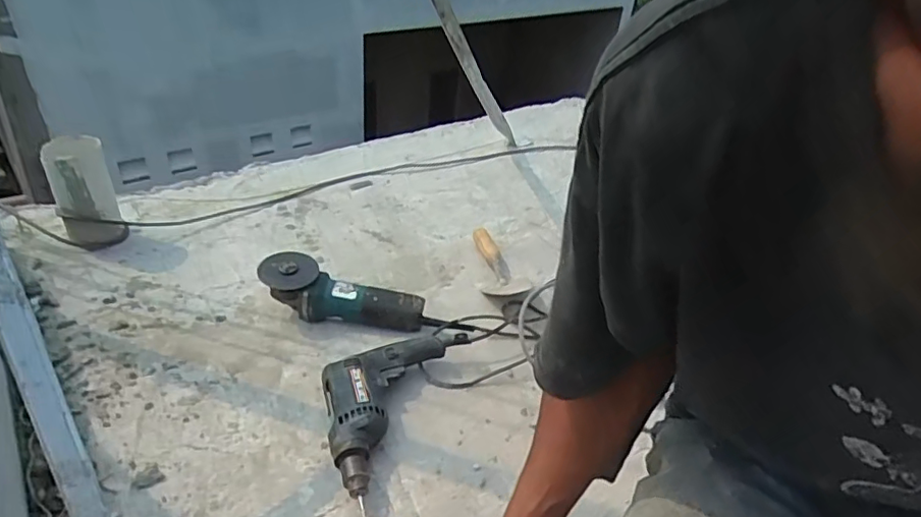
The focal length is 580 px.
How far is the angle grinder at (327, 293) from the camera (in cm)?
98.6
